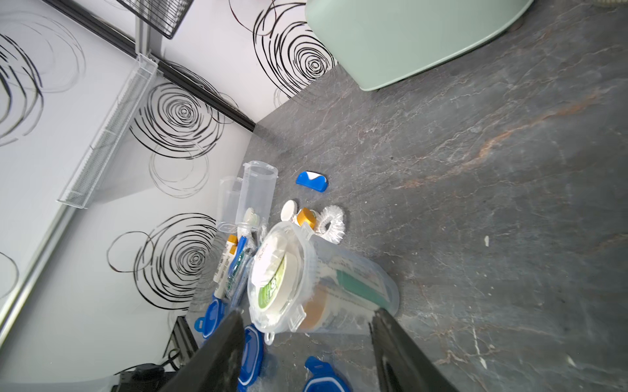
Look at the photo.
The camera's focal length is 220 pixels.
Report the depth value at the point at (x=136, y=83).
70 centimeters
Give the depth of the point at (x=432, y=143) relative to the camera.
27 centimeters
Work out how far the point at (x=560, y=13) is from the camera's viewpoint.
21 centimeters
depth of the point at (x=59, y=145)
61 centimeters
